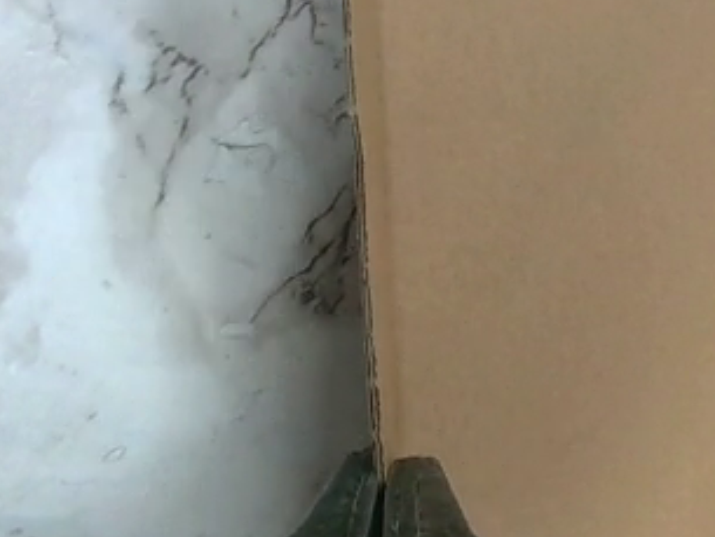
At what distance from the camera does the point at (165, 19) appear (millimeters)? Tell me briefly.
=> Depth: 172 millimetres.
At what distance from the camera does the point at (390, 90) appear (millimeters)? Tell me briefly.
=> Depth: 167 millimetres.
At what distance from the camera does the point at (484, 87) appear (millimeters)? Tell me briefly.
=> Depth: 168 millimetres.
